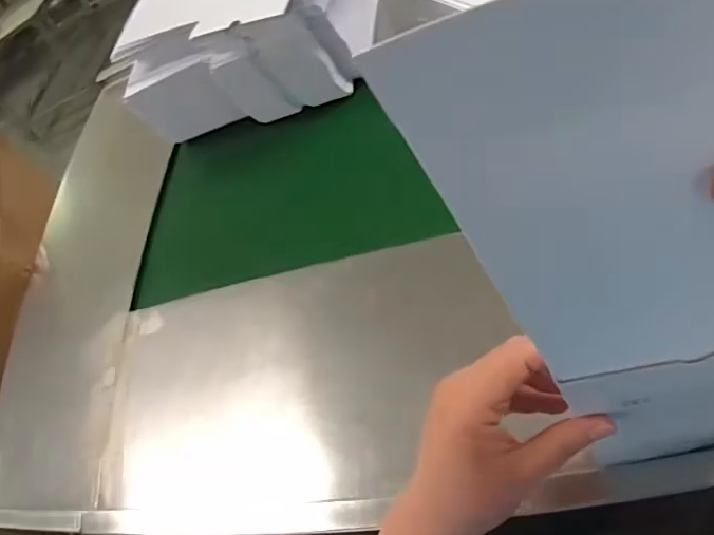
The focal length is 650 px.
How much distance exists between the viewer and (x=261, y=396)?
559 millimetres

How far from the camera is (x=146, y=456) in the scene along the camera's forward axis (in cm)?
58.2

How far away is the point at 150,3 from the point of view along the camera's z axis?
709 millimetres

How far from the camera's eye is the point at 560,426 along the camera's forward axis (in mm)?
293
